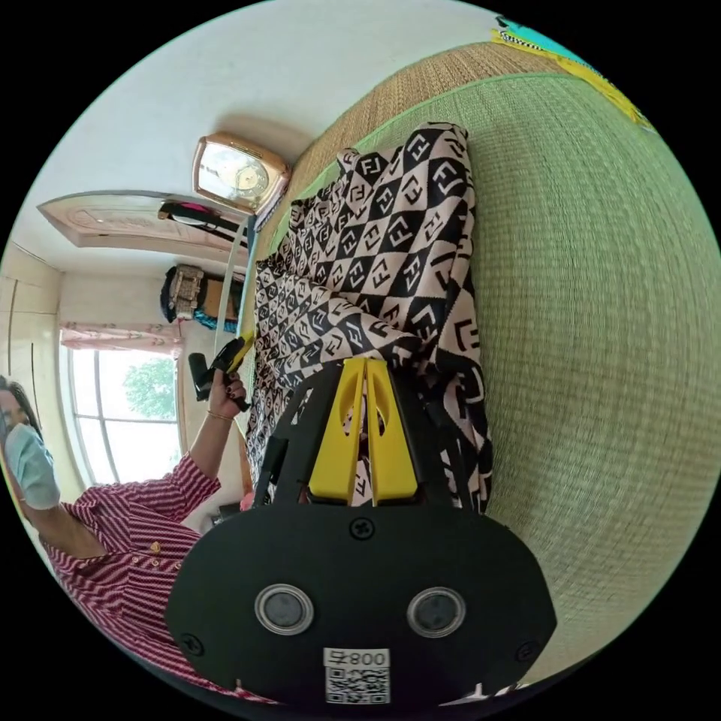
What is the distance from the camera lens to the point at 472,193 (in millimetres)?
119

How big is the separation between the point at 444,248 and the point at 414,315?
0.053m

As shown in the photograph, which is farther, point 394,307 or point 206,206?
point 206,206

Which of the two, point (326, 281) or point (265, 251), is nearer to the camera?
point (326, 281)

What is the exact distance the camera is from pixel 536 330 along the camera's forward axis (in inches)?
4.16

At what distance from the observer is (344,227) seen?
231 mm

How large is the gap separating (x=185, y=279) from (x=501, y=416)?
235.8 cm

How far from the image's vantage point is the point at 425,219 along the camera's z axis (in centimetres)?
15.3

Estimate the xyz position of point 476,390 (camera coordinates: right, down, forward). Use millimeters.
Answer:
(70, 13, 119)

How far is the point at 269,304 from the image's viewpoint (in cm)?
42.3

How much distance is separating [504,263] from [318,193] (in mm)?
363

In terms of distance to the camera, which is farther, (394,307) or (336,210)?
(336,210)

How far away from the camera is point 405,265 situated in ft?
0.562

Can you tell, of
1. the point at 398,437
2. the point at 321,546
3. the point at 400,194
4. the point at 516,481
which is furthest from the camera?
the point at 400,194

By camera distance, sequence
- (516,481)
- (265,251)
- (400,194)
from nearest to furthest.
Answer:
1. (516,481)
2. (400,194)
3. (265,251)

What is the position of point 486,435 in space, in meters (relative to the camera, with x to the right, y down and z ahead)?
(0.080, 0.043, 0.119)

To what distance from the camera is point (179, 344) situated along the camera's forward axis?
6.851ft

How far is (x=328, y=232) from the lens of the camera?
27.9 centimetres

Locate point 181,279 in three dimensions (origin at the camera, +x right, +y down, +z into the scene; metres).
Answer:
(-1.666, -0.829, 1.414)

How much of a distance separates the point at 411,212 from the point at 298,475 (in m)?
0.211

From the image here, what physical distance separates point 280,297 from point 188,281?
6.416 feet

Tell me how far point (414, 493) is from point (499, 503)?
11.1 cm

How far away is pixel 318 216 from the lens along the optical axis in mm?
302
